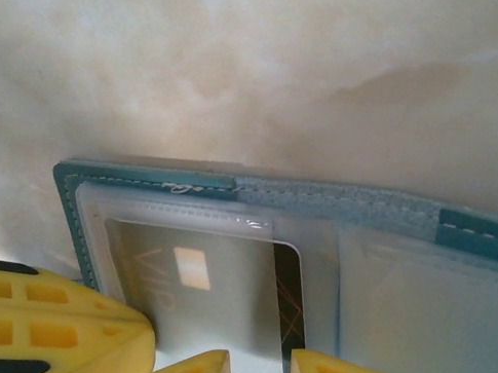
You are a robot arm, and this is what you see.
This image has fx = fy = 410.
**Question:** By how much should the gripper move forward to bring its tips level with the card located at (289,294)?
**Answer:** 17 mm ahead.

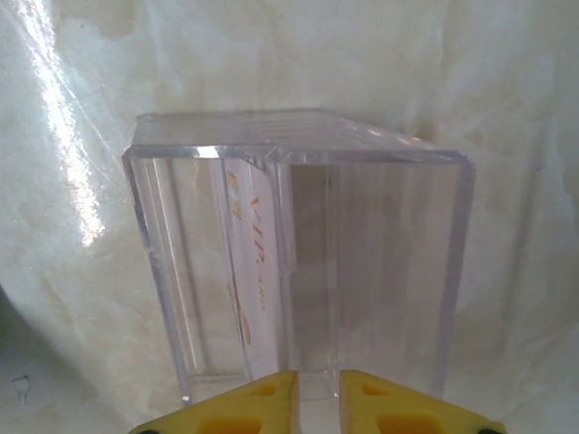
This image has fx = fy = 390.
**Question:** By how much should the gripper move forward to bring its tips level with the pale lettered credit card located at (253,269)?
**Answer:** 53 mm ahead.

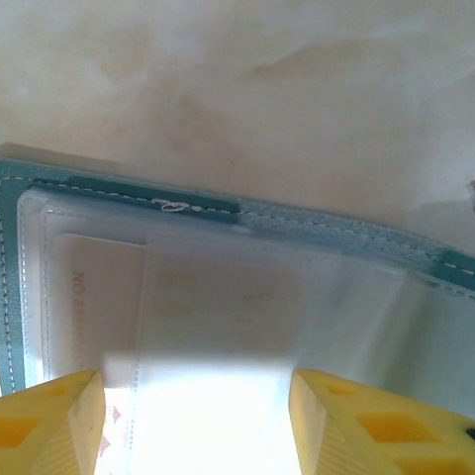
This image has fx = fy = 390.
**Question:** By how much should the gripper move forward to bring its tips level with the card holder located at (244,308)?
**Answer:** 7 mm ahead.

